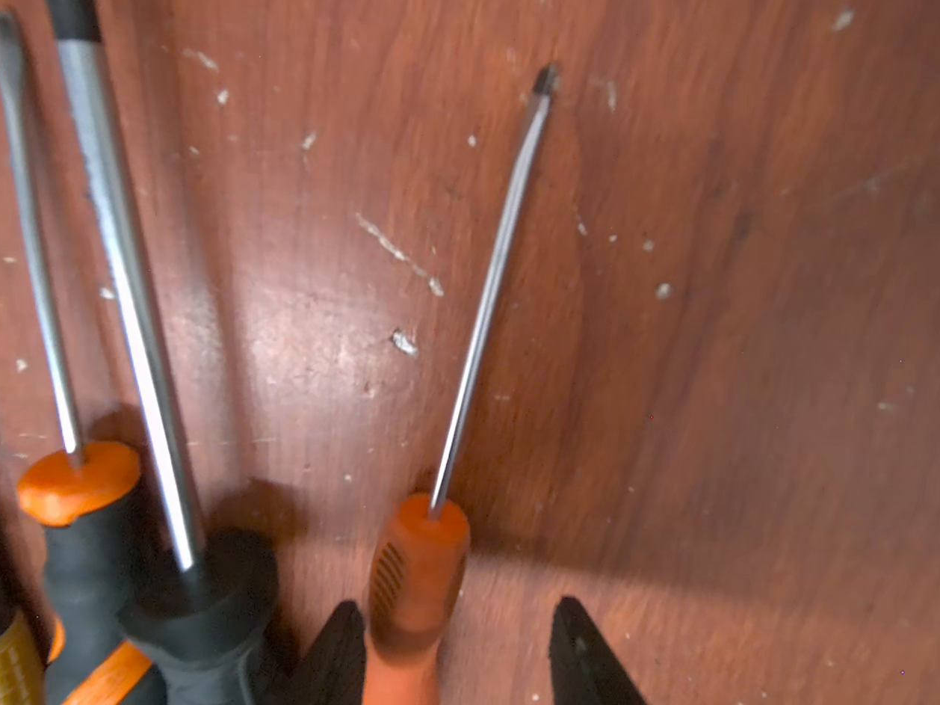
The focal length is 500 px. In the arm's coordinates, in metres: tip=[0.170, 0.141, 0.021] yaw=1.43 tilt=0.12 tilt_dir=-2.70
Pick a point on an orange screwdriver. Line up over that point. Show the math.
Orange screwdriver: at (418, 586)
Where the gripper would land: (475, 574)
Gap right in the image ≈ -0.010 m
Gap up in the image ≈ 0.012 m, ignoring height (the point only appears below the landing spot because of the viewpoint)
Image right, in the arm's axes = (cos(yaw), sin(yaw)) = (cos(1.43), sin(1.43)) = (0.140, 0.990)
Image up, in the arm's axes = (-sin(yaw), cos(yaw)) = (-0.990, 0.140)
Move = gap right * image right + gap up * image up = -0.010 * (0.140, 0.990) + 0.012 * (-0.990, 0.140) = (-0.013, -0.008) m
Target = tip + move = (0.170, 0.141) + (-0.013, -0.008) = (0.157, 0.133) m
Distance to move = sqrt((-0.013)^2 + (-0.008)^2) = 0.015 m
Lined up already (within 0.02 m)? 0.015 < 0.02, so yes
